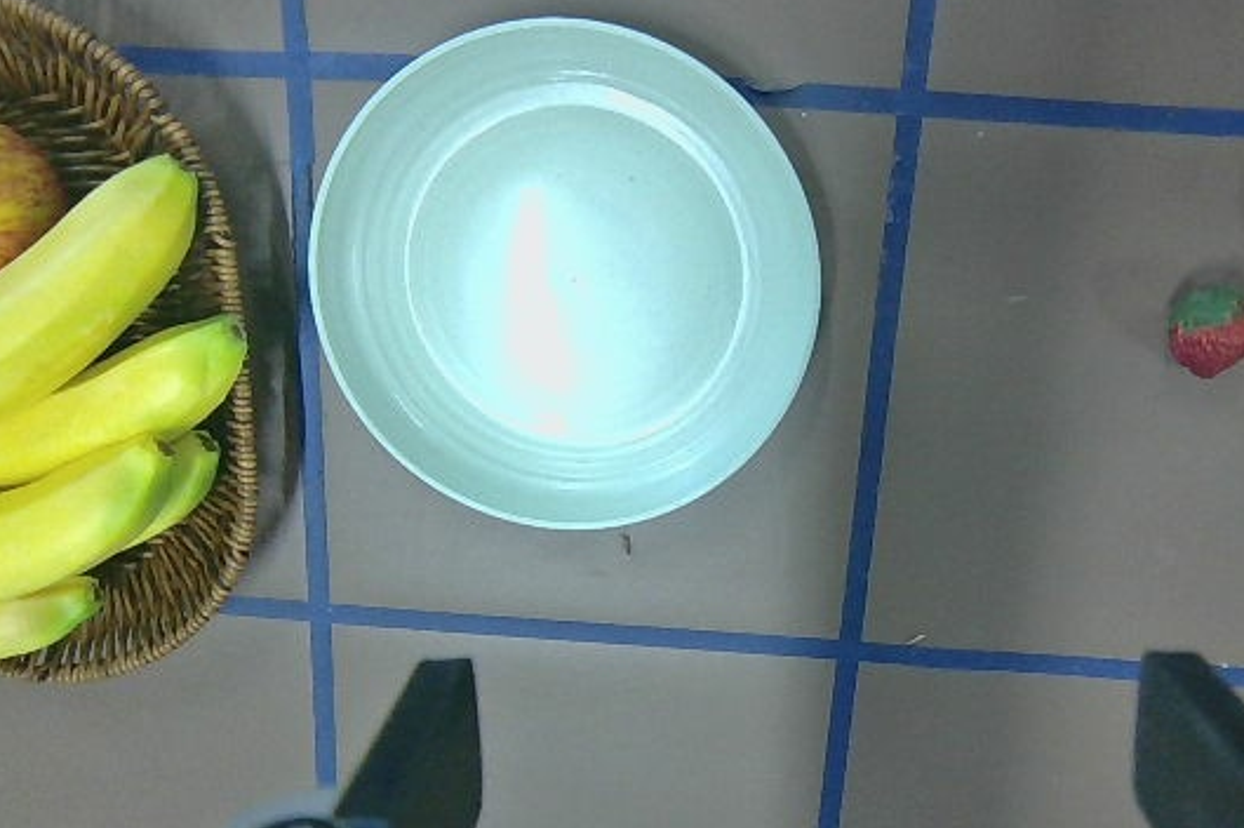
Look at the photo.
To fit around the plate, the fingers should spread 19.7 centimeters.
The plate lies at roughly 44.1 centimeters from the camera.
